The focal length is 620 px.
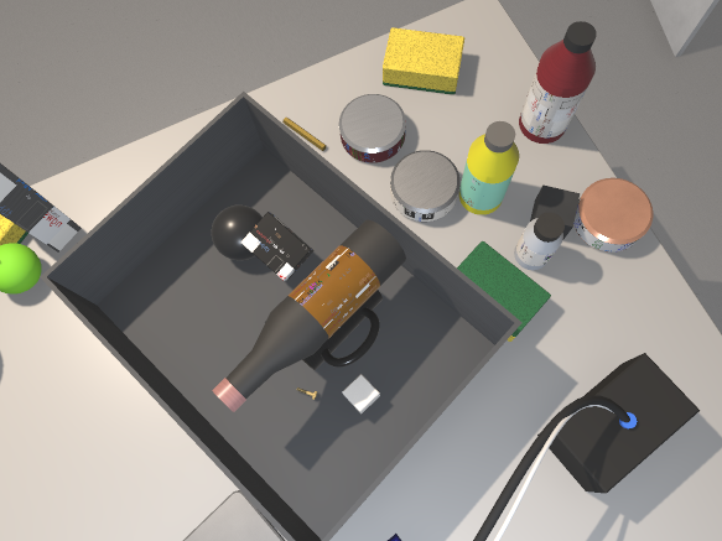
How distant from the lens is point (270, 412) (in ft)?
2.329

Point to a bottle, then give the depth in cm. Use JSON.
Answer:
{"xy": [559, 84], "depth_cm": 68.8}

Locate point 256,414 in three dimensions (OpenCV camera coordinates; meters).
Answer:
(-0.120, 0.165, 0.710)

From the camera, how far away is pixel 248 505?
0.671m

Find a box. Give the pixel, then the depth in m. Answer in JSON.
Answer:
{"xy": [10, 194], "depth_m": 0.665}

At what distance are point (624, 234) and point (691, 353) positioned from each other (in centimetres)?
15.4

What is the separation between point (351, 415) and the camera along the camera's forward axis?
27.75 inches

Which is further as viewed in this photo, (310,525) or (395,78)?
(395,78)

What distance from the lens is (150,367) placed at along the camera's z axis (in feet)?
2.302

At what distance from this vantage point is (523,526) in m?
0.664

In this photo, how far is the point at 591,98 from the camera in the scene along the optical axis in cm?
152.2

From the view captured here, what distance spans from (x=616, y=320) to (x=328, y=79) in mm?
481

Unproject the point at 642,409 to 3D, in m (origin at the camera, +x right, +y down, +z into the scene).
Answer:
(0.282, 0.139, 0.627)

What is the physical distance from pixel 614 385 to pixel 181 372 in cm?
48.0

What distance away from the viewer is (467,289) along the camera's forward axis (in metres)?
0.639

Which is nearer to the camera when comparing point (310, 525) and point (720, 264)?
point (310, 525)

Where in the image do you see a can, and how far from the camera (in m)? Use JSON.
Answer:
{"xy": [425, 186], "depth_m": 0.753}

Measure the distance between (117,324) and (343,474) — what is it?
32.7 centimetres

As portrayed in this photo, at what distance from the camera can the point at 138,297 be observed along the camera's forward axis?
0.760 metres
